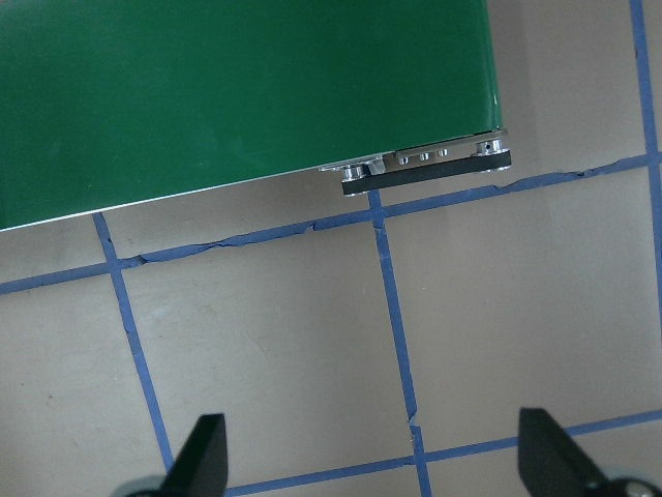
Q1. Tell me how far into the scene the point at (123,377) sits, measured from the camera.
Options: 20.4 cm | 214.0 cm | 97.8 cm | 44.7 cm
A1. 44.7 cm

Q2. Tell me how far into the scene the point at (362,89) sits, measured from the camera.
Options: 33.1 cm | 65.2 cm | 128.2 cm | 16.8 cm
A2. 33.1 cm

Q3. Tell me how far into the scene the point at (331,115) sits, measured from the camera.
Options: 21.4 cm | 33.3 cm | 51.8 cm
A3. 33.3 cm

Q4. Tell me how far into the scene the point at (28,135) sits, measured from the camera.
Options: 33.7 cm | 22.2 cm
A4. 33.7 cm

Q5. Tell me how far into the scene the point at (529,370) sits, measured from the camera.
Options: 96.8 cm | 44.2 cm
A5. 44.2 cm

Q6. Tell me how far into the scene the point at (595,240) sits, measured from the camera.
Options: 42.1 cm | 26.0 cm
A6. 42.1 cm

